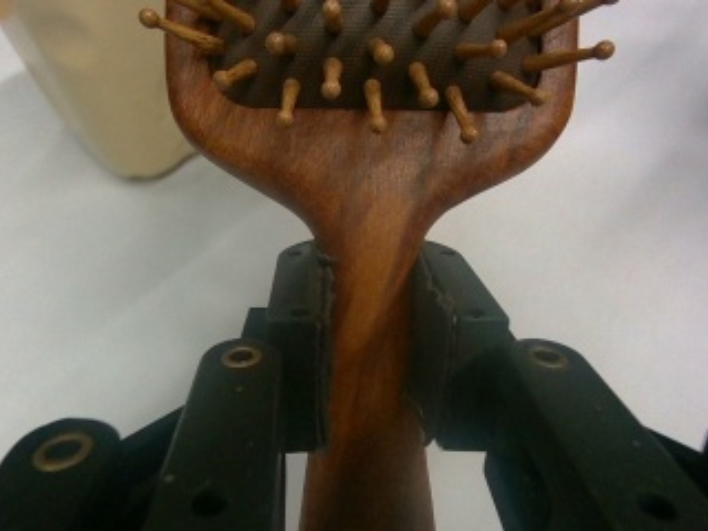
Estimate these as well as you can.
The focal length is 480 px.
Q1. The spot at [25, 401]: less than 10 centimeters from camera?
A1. No

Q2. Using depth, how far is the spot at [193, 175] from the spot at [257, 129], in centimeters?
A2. Approximately 17.8 centimeters

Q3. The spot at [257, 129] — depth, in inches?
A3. Approximately 3.1 inches

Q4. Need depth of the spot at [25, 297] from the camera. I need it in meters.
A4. Approximately 0.204 meters

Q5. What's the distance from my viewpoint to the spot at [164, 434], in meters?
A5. Approximately 0.065 meters

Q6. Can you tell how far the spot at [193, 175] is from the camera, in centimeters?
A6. Approximately 24.1 centimeters

